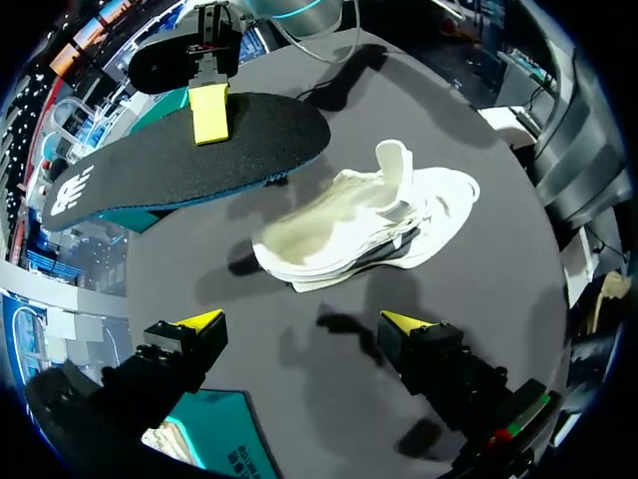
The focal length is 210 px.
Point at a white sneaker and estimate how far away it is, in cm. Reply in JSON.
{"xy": [366, 210], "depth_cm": 25.8}
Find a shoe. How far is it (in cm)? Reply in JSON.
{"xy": [451, 192], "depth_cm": 21.3}
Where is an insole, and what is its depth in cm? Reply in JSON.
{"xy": [154, 169], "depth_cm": 9.4}
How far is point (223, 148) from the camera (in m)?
0.112
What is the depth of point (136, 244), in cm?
43.3
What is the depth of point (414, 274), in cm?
25.8
